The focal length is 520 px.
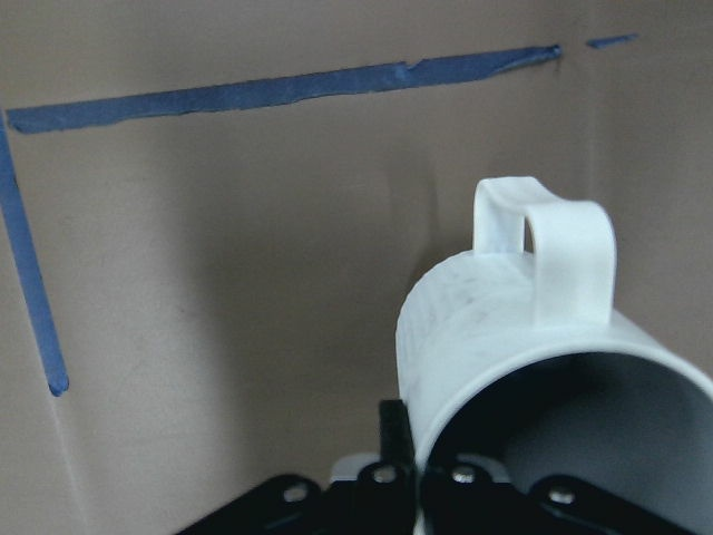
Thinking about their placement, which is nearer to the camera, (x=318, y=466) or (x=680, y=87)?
(x=680, y=87)

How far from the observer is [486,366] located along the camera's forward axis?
0.132m

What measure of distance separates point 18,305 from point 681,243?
28.5 centimetres

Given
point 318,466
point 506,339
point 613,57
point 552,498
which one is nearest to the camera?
point 552,498

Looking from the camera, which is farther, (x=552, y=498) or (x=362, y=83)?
(x=362, y=83)

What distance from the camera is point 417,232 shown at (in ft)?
0.708

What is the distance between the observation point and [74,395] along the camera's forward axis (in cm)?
23.8

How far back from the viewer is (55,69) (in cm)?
20.1

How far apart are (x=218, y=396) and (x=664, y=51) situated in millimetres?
232

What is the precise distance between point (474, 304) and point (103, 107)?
162 millimetres

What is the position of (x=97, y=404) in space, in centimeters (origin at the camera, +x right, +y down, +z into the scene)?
(-12.3, 6.3, 23.9)

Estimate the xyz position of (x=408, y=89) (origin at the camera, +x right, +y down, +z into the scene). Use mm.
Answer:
(16, -69, 202)

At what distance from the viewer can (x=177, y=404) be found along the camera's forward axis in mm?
238

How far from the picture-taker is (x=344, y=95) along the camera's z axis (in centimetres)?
20.3

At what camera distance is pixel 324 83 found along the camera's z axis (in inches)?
7.92

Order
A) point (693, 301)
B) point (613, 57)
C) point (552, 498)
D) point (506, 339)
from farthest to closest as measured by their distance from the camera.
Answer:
1. point (693, 301)
2. point (613, 57)
3. point (506, 339)
4. point (552, 498)

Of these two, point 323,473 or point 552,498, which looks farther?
point 323,473

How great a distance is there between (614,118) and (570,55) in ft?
0.099

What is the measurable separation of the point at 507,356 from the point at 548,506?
40 millimetres

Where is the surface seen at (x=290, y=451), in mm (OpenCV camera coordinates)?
(-35, 87, 244)

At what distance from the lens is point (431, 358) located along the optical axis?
0.155 meters

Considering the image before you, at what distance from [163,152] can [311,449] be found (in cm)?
14.7

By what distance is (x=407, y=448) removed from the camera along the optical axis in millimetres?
123
